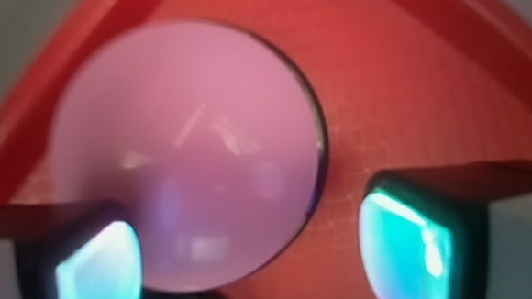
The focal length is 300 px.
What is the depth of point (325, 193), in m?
0.11
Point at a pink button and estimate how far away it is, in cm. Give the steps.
Position in the image: (186, 151)
Opposite edges: (91, 56), (288, 242)
Size in the image = sqrt((288 - 91)**2 + (242 - 56)**2) = 271 px
Physical size ~ 7.3 cm
Depth = focal length * physical size / size in the image = 300 * 7.3 / 271 = 8.1 cm
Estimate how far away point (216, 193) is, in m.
0.08
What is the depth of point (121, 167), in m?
0.08
